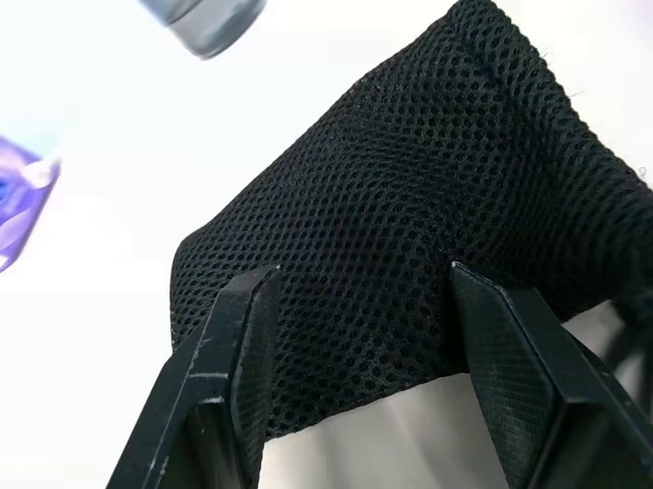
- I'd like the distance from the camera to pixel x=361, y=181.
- I'd say 117 mm.
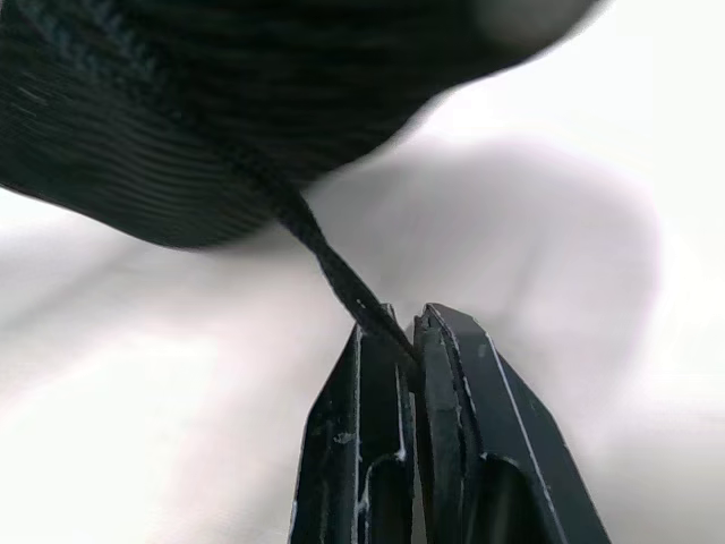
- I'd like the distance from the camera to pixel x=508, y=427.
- I'd say 61 mm.
